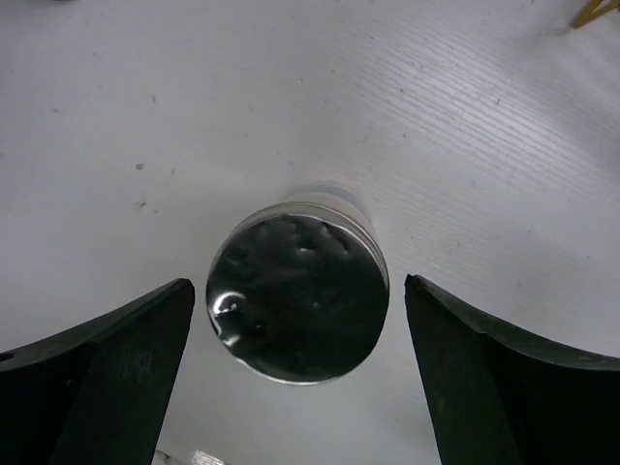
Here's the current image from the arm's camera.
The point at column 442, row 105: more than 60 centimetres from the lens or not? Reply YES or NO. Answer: NO
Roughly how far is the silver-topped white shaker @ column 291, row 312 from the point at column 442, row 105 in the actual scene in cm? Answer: 18.0 centimetres
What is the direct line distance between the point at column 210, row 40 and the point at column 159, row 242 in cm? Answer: 14.3 centimetres
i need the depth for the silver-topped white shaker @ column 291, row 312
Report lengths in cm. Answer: 13.3 centimetres
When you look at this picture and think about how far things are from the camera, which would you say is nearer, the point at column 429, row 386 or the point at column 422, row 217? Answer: the point at column 429, row 386
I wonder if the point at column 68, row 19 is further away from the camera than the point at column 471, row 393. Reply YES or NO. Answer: YES
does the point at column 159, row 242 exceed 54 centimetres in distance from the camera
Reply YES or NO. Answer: NO
